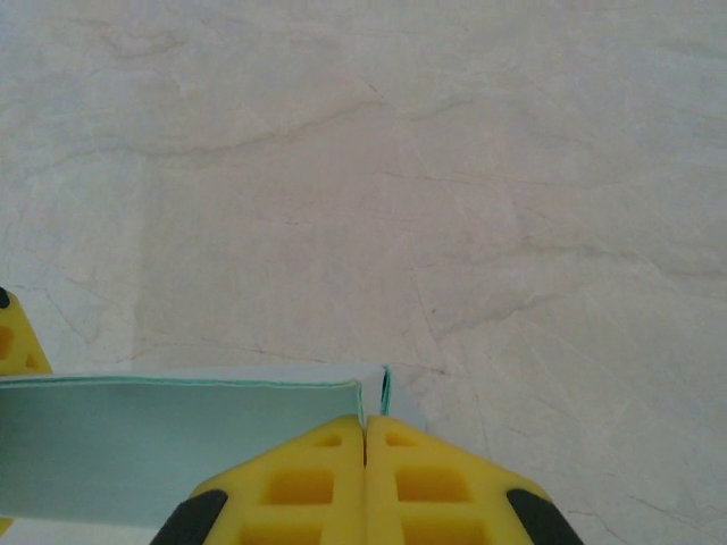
Out of point (651, 250) and point (667, 40), closest to the camera is point (651, 250).
Of point (294, 139) and point (606, 435), the more distant from the viewpoint is point (294, 139).
As the crow flies, point (606, 435) to point (294, 139) is 24.7 centimeters.
The straight-line distance between point (604, 275) and point (667, 40) is 16.9 centimeters.
The picture puts point (444, 371) at a depth of 21.5 centimeters.
From the look of it, point (604, 275) is 21.9 centimeters from the camera.
The camera sees point (215, 279) at a depth of 26.7 centimeters.
